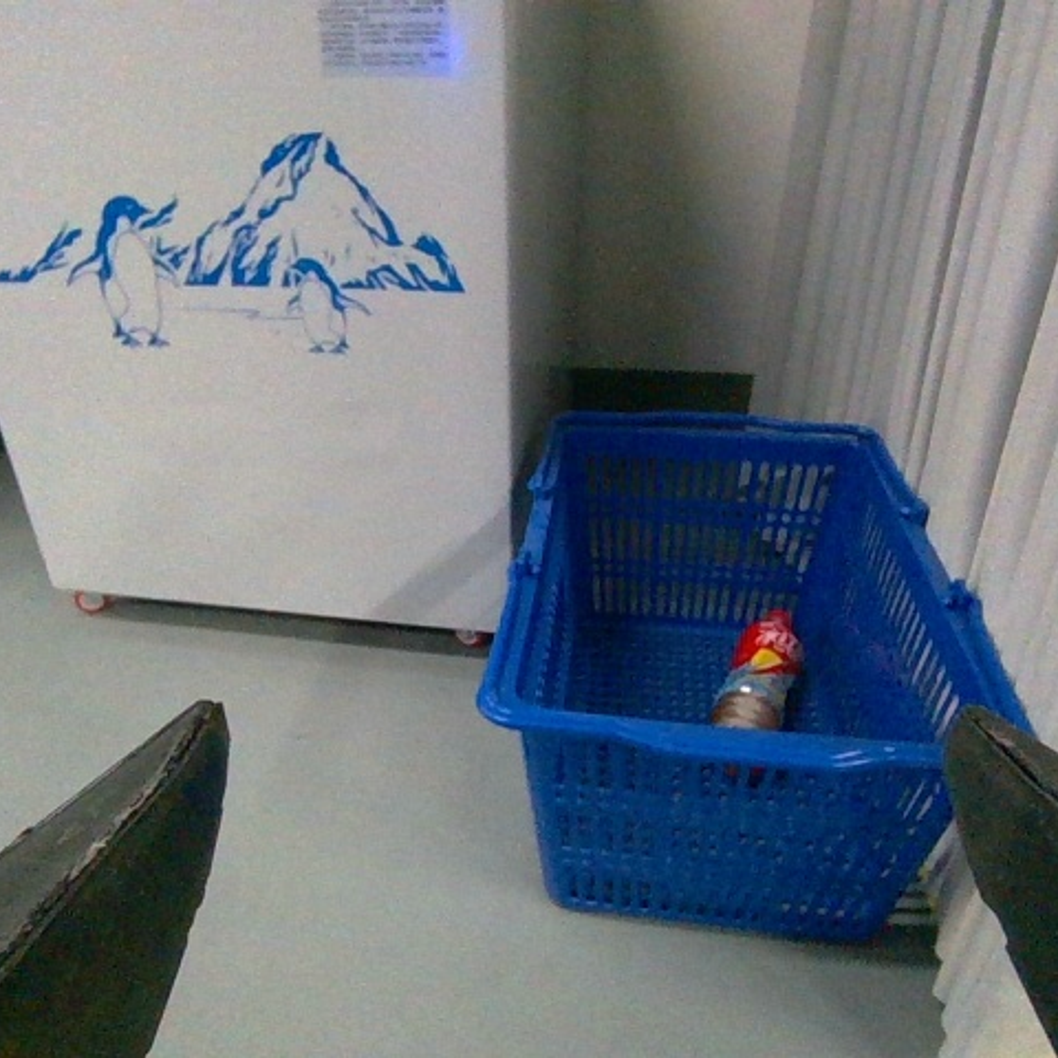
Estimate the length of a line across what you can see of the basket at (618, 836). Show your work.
Actual size ≈ 32.2 cm
Opposite edges: (497, 640), (1024, 709)
Size in pixels = √((1024 - 497)² + (709 - 640)²) = 531 px
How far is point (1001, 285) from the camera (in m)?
0.55
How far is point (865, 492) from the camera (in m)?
0.77
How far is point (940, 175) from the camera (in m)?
0.64
